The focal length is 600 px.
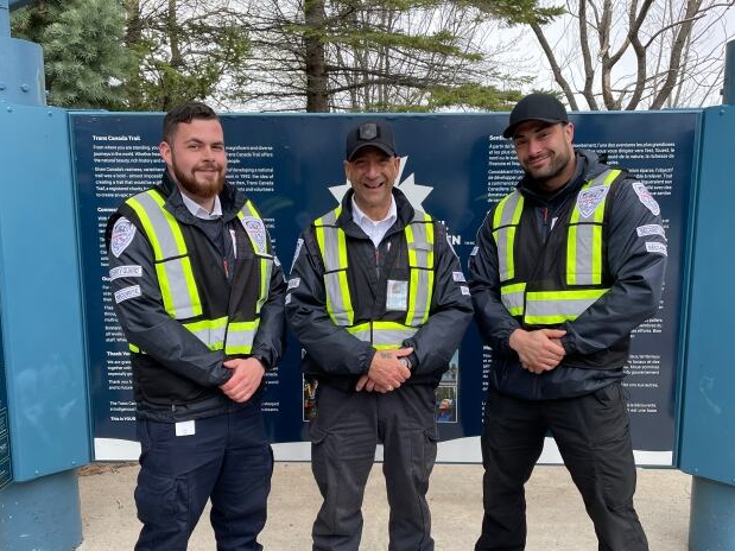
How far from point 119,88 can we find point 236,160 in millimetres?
4707

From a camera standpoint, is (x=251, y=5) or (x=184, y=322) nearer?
(x=184, y=322)

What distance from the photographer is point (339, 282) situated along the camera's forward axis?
2588 millimetres

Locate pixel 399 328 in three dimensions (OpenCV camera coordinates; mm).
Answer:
(138, 226, 2579)

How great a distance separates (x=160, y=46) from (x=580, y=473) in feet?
30.5

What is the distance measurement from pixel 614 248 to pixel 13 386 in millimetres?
2899

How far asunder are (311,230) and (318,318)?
1.32 feet

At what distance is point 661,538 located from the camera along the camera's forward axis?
3.49 meters

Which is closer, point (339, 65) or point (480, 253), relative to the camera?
point (480, 253)

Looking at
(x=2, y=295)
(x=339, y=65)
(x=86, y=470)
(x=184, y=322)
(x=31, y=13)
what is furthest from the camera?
(x=339, y=65)

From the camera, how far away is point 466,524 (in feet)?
12.0

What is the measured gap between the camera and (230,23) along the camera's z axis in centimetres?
1059

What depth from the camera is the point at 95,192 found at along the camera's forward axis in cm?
333

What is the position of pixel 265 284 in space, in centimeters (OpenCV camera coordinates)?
(-45, 4, 266)

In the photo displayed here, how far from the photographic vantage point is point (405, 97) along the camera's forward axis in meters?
11.2

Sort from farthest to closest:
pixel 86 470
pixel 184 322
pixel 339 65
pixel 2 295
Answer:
pixel 339 65 → pixel 86 470 → pixel 2 295 → pixel 184 322

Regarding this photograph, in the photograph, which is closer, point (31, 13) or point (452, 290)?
point (452, 290)

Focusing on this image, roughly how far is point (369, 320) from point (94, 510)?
2.54 meters

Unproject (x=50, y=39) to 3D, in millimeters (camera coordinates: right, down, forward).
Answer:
(-3329, -2478, 6432)

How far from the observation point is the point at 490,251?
2.75m

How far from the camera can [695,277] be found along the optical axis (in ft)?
9.87

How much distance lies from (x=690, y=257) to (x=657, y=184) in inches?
16.4

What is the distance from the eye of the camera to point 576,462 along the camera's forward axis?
2.56 meters
